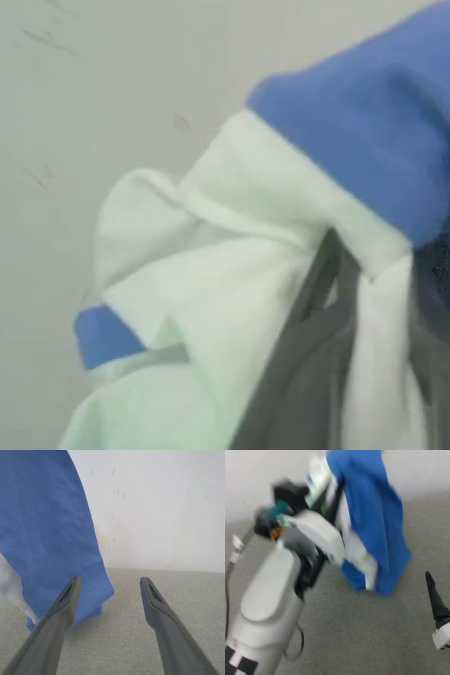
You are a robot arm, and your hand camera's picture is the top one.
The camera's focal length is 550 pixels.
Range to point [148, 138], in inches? 17.2 inches
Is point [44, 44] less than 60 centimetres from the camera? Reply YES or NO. YES
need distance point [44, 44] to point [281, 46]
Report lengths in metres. 0.163 metres
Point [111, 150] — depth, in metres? 0.432 metres
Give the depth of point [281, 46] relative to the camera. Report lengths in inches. 17.2 inches
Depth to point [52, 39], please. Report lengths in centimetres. 38.8 centimetres
